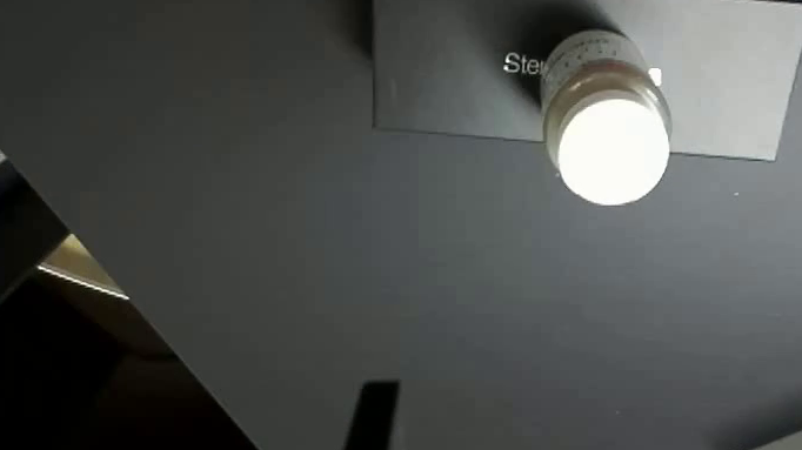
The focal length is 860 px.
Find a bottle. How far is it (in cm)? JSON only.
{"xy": [610, 127], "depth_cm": 31.1}
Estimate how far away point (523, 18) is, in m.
0.398
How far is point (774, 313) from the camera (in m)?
0.586
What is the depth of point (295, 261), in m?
0.582
